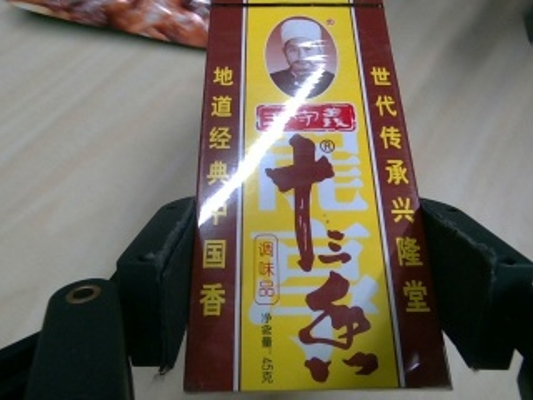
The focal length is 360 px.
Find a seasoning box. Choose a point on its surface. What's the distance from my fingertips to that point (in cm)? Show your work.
Where the fingertips would meet: at (307, 220), depth ≈ 11.2 cm
Seasoning box: at (312, 305), depth ≈ 7.3 cm
Ahead = object depth - fingertip depth = 7.3 - 11.2 = -3.9 cm
Right of the fingertips ≈ -0.3 cm
Down from the fingertips ≈ 1.5 cm
Total distance = sqrt(ahead^2 + right^2 + down^2) = sqrt((-3.9)^2 + (-0.3)^2 + 1.5^2) = 4.2 cm
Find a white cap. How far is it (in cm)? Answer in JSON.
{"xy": [297, 29], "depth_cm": 10.1}
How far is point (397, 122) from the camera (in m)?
0.089
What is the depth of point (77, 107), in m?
0.179
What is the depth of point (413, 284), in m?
0.075
